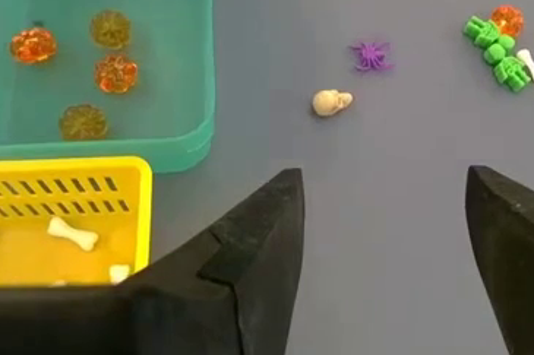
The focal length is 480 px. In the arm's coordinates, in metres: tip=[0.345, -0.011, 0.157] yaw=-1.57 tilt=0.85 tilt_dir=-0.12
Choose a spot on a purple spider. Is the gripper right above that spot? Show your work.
Purple spider: pixel (372, 54)
Going straight down, the gripper lands at: (313, 294)
Error right in the picture ~ 0.033 m
Error up in the picture ~ 0.147 m
Picture right, in the arm's axes = (cos(yaw), sin(yaw)) = (cos(-1.57), sin(-1.57)) = (0.001, -1.000)
Picture up, in the arm's axes = (-sin(yaw), cos(yaw)) = (1.000, 0.001)
Move = error right * picture right + error up * picture up = 0.033 * (0.001, -1.000) + 0.147 * (1.000, 0.001) = (0.147, -0.033) m
Goal = tip + move = (0.345, -0.011) + (0.147, -0.033) = (0.492, -0.044) m
Distance to move = sqrt(0.147**2 + (-0.033)**2) = 0.151 m
Lined up (within 0.02 m)? 0.151 >= 0.02, so no
